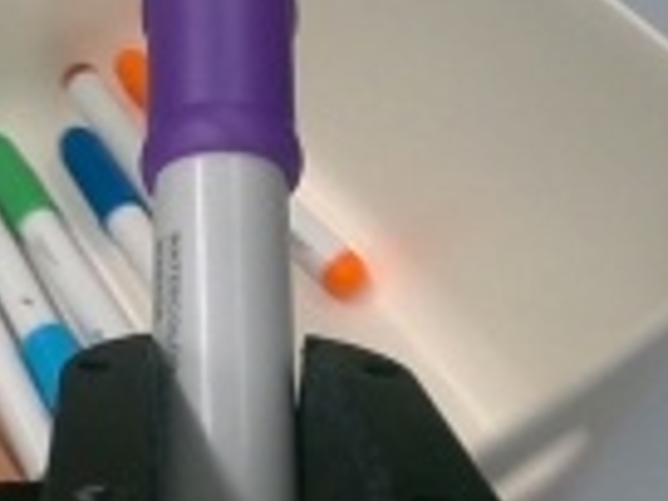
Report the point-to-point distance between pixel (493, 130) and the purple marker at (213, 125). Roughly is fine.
Approximately 196 millimetres.
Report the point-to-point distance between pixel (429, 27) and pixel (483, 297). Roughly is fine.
Approximately 86 millimetres.
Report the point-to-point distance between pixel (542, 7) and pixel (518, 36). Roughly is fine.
Approximately 13 millimetres.
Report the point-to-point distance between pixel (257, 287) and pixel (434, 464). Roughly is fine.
Approximately 28 millimetres.
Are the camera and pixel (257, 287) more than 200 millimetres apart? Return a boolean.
false
